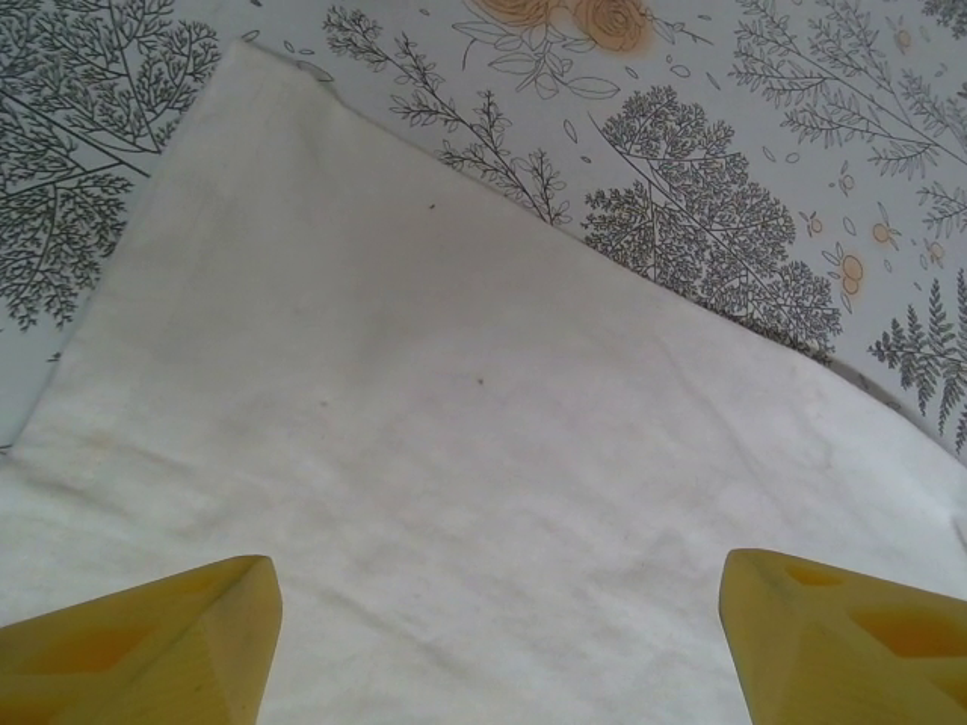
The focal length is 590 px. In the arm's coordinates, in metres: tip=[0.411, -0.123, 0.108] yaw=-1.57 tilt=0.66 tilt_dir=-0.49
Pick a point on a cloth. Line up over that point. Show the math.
Cloth: at (499, 456)
Spot straight below the gripper: (395, 512)
Error right in the image: about 0.033 m
Error up in the image: about 0.016 m
Image right, in the arm's axes = (cos(yaw), sin(yaw)) = (cos(-1.57), sin(-1.57)) = (0.001, -1.000)
Image up, in the arm's axes = (-sin(yaw), cos(yaw)) = (1.000, 0.001)
Move = error right * image right + error up * image up = 0.033 * (0.001, -1.000) + 0.016 * (1.000, 0.001) = (0.016, -0.033) m
New position = tip + move = (0.411, -0.123) + (0.016, -0.033) = (0.427, -0.156) m
Length of the move = sqrt(0.016^2 + (-0.033)^2) = 0.037 m
Already lined up (within 0.02 m)? 0.037 >= 0.02, so no
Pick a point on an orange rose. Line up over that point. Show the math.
Orange rose: at (612, 23)
Spot straight below the gripper: (395, 512)
Error right in the image: about 0.079 m
Error up in the image: about 0.175 m
Image right, in the arm's axes = (cos(yaw), sin(yaw)) = (cos(-1.57), sin(-1.57)) = (0.001, -1.000)
Image up, in the arm's axes = (-sin(yaw), cos(yaw)) = (1.000, 0.001)
Move = error right * image right + error up * image up = 0.079 * (0.001, -1.000) + 0.175 * (1.000, 0.001) = (0.175, -0.079) m
New position = tip + move = (0.411, -0.123) + (0.175, -0.079) = (0.586, -0.202) m
Length of the move = sqrt(0.175^2 + (-0.079)^2) = 0.192 m
Already lined up (within 0.02 m)? 0.192 >= 0.02, so no
